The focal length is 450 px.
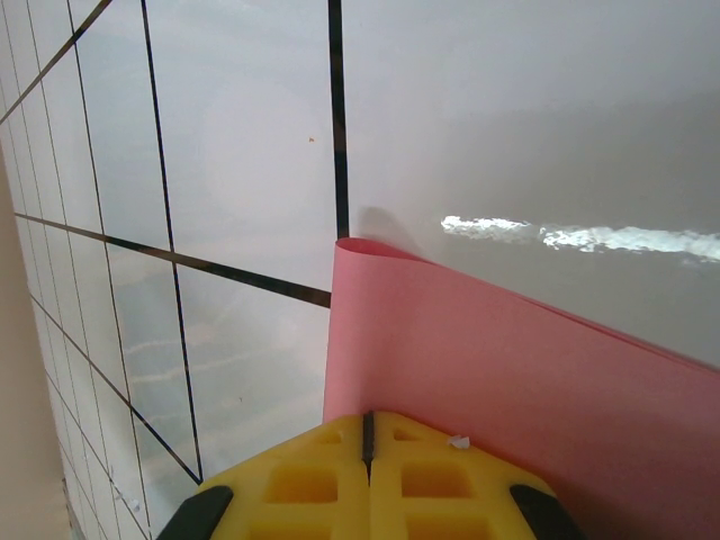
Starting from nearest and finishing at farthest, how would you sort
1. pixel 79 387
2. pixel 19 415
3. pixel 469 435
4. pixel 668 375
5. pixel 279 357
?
pixel 668 375 → pixel 469 435 → pixel 279 357 → pixel 79 387 → pixel 19 415

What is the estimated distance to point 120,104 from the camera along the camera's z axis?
0.184 m

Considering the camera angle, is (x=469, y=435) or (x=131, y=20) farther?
(x=131, y=20)

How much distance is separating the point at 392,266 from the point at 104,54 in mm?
183

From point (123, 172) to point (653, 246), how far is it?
206mm

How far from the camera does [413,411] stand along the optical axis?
0.280 ft

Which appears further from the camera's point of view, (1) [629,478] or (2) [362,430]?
(2) [362,430]

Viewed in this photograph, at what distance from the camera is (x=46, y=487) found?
0.641 meters

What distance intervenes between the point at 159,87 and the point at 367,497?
0.149 metres

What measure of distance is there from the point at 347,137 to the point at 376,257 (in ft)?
0.082

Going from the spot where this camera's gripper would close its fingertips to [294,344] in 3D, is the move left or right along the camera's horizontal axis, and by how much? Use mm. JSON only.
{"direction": "left", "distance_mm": 19}

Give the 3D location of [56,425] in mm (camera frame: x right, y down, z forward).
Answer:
(-406, 202, 589)

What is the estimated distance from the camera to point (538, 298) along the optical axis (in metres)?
0.065

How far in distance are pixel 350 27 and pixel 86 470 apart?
1.709 ft

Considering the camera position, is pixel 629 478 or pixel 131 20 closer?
pixel 629 478

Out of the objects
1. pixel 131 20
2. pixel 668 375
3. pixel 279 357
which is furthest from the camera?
pixel 131 20

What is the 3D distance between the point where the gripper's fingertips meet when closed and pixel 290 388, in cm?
3.5

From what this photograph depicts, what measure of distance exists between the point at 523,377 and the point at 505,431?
0.011 m

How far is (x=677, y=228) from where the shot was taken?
1.99 inches

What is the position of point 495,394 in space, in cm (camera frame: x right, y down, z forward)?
(2.2, 2.0, 7.3)

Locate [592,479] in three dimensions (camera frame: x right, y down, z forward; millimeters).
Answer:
(34, 30, 64)

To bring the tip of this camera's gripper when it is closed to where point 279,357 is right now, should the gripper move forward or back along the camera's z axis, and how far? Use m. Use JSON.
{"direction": "forward", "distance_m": 0.029}

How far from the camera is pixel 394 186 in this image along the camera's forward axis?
0.266ft

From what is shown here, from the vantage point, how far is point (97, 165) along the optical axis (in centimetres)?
22.6

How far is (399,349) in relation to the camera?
0.085 meters

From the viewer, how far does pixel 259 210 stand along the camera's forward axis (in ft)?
0.384

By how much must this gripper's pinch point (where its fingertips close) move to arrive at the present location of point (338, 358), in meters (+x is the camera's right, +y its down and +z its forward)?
(-0.007, -0.016, 0.004)
